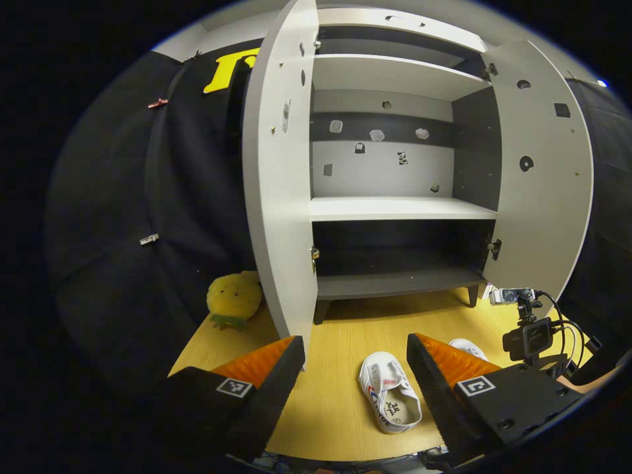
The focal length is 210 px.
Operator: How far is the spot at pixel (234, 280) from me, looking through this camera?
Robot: 57.5 centimetres
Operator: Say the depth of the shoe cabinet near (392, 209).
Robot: 41.4 centimetres
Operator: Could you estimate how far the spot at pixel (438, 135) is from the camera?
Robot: 55.3 centimetres
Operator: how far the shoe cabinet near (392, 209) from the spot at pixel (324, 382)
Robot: 43.6 centimetres
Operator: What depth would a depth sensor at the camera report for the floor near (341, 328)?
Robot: 48.6 centimetres
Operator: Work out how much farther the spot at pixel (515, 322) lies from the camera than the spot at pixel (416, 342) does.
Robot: 22.4 centimetres
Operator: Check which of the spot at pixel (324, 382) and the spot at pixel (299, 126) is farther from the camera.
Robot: the spot at pixel (324, 382)
